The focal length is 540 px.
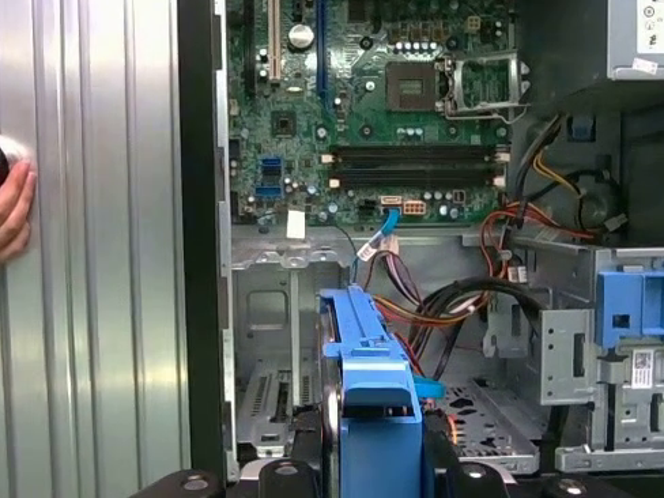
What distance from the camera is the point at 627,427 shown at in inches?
13.81

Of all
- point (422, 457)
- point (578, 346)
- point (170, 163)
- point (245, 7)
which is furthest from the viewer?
point (170, 163)

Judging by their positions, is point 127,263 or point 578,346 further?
point 127,263

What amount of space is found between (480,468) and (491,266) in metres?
0.388

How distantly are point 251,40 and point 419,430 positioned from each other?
0.398 meters

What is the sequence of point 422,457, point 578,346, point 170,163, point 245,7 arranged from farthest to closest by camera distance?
point 170,163 > point 245,7 > point 578,346 > point 422,457

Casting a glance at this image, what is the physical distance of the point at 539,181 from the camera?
488 mm

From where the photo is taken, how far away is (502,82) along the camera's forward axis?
0.469 m

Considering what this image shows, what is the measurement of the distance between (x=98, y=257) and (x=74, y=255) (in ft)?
0.072

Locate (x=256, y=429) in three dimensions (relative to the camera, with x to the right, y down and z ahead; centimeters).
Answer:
(-5.1, 12.1, 36.5)

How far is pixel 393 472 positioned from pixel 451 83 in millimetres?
393

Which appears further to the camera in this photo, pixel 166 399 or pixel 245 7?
pixel 166 399

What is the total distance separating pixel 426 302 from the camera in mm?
449

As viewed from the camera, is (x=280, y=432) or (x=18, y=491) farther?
(x=18, y=491)

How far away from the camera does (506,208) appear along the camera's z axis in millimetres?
454

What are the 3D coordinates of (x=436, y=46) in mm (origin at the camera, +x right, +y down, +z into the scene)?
(90, -175, 461)

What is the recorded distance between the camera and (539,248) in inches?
16.62

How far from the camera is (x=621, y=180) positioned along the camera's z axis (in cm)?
49.1

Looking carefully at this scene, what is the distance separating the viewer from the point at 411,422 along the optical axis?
136 mm

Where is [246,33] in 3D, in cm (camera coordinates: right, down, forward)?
(-7.2, -18.4, 45.2)

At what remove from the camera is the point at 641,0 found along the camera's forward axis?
326 mm

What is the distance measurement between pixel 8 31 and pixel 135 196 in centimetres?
18.2

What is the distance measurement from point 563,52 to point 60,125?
0.420 metres
